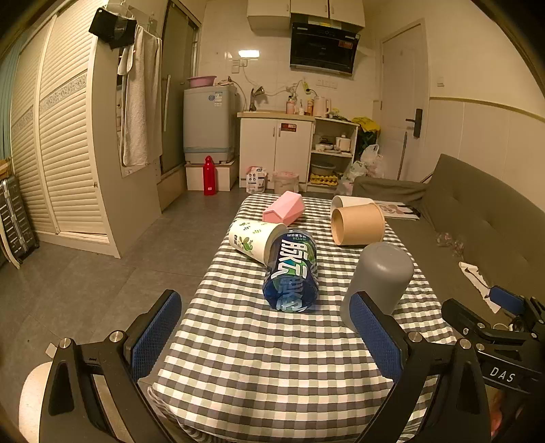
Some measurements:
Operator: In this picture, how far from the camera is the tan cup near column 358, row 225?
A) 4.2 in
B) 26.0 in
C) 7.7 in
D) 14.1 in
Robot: D
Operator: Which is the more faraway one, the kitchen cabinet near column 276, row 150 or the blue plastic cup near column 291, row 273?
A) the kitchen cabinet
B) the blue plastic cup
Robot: A
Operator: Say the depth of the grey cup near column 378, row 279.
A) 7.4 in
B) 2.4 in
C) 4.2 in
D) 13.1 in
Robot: A
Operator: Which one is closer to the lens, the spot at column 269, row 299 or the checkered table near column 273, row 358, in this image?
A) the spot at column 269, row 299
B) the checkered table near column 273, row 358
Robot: B
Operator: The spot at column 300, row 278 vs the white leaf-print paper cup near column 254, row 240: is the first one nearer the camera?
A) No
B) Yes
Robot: B
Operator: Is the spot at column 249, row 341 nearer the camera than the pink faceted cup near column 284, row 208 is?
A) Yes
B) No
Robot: A
